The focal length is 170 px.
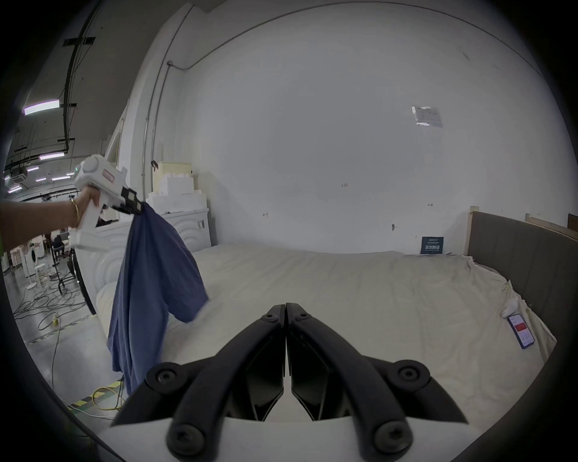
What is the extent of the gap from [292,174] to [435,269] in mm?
1126

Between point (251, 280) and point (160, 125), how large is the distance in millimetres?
2329

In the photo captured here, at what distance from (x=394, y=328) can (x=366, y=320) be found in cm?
9.4

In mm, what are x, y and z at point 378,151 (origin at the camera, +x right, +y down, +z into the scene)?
(589, -527, 949)

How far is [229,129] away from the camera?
139.3cm

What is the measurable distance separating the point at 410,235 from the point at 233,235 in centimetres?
147.8

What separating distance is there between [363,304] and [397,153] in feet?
3.135

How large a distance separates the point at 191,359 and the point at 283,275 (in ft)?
1.861

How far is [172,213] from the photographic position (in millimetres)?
1182

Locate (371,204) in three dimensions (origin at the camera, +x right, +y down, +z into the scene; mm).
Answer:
(541, -179, 1042)

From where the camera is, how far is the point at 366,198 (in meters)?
1.046

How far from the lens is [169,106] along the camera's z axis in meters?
1.557

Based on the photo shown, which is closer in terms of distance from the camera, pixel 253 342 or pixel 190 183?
pixel 253 342

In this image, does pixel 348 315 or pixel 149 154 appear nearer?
pixel 348 315

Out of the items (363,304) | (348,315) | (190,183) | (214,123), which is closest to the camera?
(348,315)

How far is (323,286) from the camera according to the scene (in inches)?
27.21

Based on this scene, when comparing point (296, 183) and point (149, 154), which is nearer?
point (296, 183)

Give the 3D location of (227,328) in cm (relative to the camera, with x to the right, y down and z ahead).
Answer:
(-19.0, 29.9, 45.3)

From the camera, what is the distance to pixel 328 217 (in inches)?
46.49

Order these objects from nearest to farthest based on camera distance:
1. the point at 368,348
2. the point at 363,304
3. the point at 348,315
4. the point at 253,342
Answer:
the point at 253,342 → the point at 368,348 → the point at 348,315 → the point at 363,304

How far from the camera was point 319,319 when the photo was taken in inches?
19.11

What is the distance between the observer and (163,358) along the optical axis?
29.0cm

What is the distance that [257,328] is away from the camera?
0.248 feet
